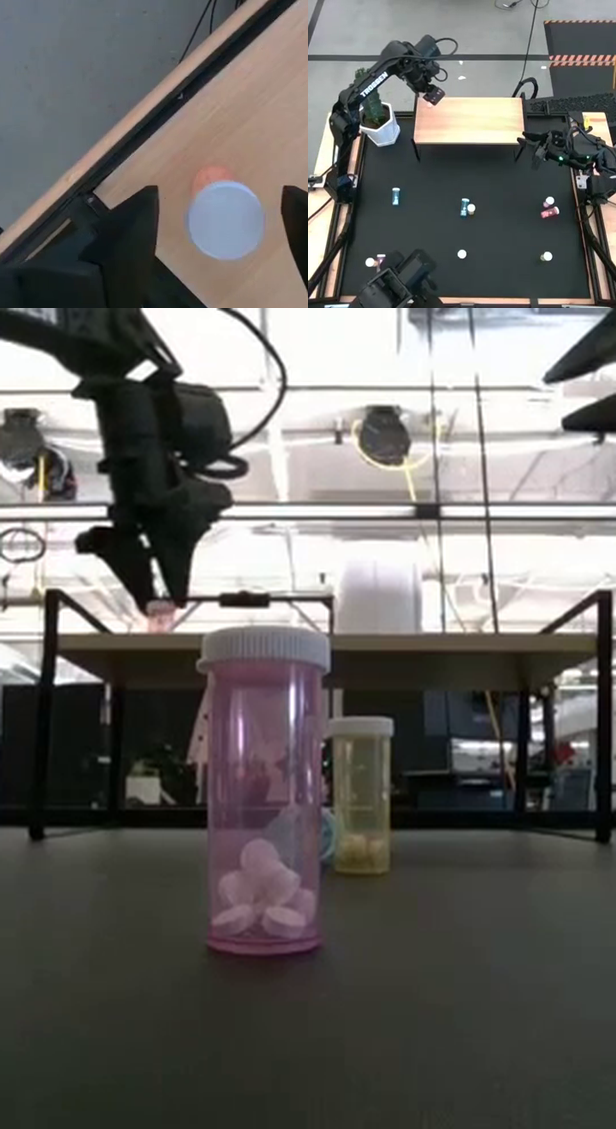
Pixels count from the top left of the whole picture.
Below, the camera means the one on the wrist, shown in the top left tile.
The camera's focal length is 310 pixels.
Question: Distance of the pink bottle at column 224, row 215 from the lens (cm)? Answer in a sentence.
Answer: It's about 10.2 centimeters away.

